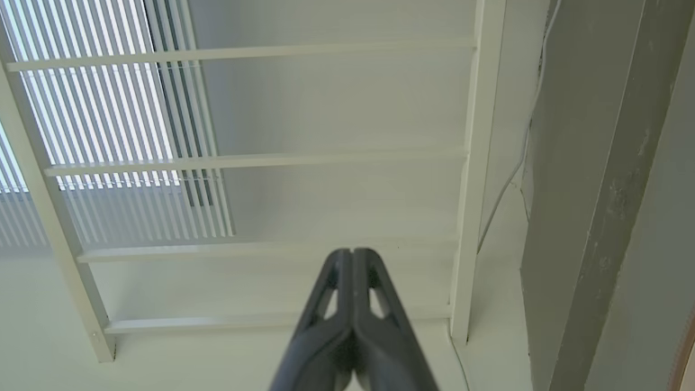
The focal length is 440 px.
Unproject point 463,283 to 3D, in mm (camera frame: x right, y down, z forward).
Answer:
(258, 197, 991)

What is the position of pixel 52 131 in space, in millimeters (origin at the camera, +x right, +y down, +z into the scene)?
(-624, -134, 929)

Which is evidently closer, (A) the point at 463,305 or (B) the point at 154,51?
(B) the point at 154,51

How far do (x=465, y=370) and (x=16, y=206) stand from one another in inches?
48.68

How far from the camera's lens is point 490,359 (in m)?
1.053

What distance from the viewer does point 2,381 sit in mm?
1041

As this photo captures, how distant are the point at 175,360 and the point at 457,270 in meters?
0.714

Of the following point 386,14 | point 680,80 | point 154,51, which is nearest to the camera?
point 680,80

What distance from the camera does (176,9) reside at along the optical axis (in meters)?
0.856

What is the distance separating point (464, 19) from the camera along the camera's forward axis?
98.8cm

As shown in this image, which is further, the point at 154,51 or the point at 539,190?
the point at 539,190

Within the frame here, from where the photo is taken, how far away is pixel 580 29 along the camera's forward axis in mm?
806

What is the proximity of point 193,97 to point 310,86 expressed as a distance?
27.0 centimetres

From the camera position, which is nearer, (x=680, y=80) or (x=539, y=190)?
(x=680, y=80)

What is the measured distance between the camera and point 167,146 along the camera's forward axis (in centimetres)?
96.0

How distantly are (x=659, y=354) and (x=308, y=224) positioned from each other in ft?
2.650

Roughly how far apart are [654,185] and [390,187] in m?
0.583

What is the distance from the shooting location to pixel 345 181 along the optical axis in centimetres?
115.2

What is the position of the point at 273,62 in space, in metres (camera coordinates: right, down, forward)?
(-0.168, -0.299, 1.025)

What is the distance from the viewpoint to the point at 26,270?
1.139 metres

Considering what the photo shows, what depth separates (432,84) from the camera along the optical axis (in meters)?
1.054

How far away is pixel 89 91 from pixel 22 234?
57.9cm

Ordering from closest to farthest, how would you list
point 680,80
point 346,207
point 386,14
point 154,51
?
1. point 680,80
2. point 154,51
3. point 386,14
4. point 346,207
